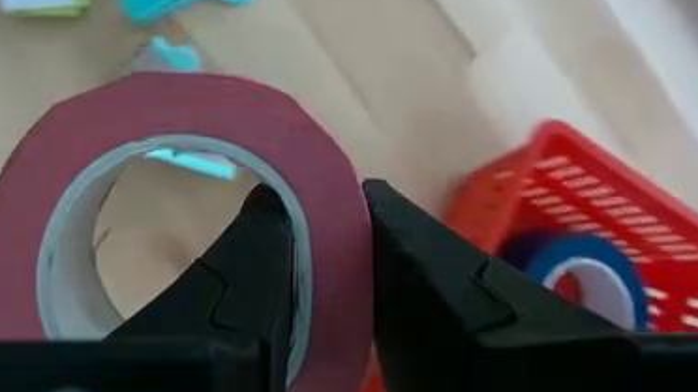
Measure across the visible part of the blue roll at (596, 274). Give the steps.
Real span ≈ 5.4 cm
Edges: (524, 235), (648, 302)
Span in the image = √((648 - 524)² + (302 - 235)²) = 141 px
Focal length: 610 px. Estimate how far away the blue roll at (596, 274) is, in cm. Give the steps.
Distance = focal length × real span / span in the image = 610 × 5.4 / 141 = 23.4 cm
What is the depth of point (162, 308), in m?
0.06
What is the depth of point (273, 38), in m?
0.24
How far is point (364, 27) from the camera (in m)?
0.25
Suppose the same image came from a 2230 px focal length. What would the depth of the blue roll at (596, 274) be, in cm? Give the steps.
Distance = focal length × real span / span in the image = 2230 × 5.4 / 141 = 85.4 cm
